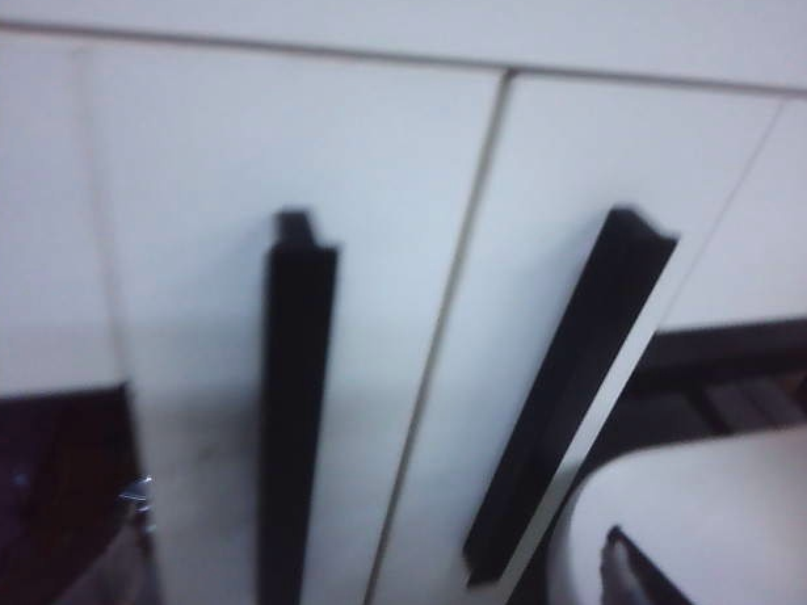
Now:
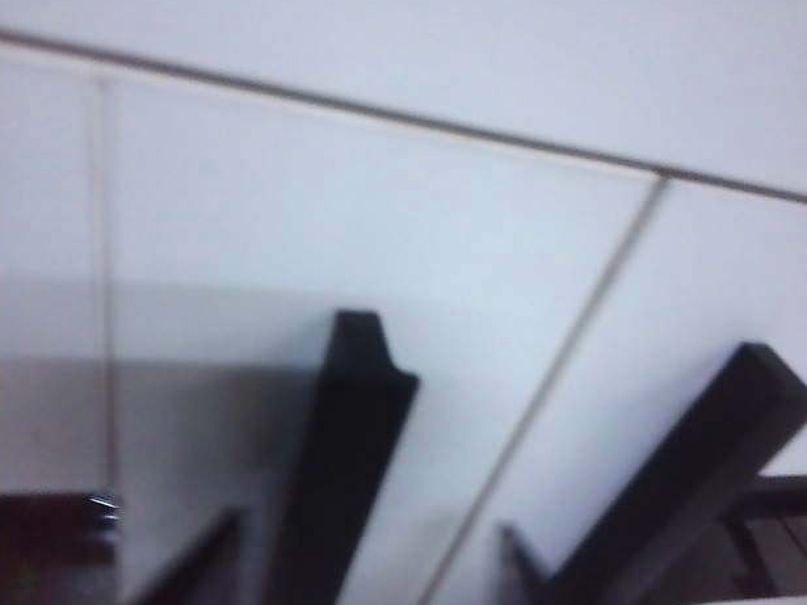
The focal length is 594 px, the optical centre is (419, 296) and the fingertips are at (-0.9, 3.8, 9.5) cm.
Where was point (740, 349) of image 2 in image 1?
[610, 214]
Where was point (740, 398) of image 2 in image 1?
[615, 253]
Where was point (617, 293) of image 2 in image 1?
[494, 178]
